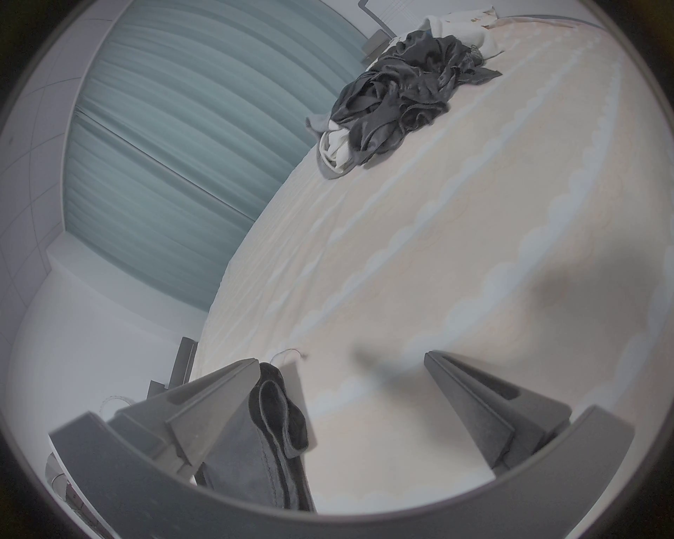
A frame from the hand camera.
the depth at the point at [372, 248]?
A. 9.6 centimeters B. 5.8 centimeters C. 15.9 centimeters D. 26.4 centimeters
C
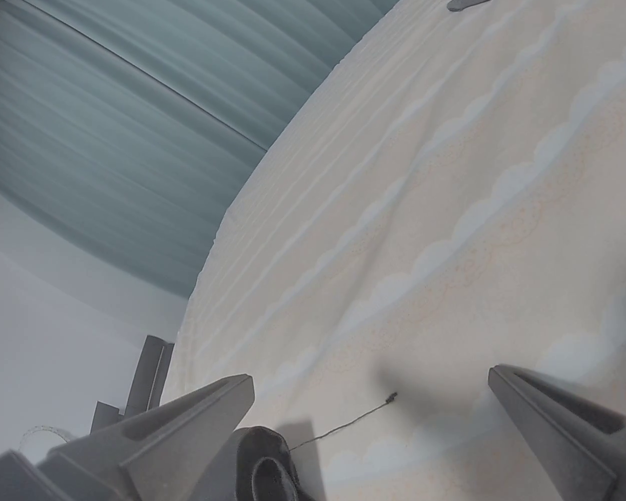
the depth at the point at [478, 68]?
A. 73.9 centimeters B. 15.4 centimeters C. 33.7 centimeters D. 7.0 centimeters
B
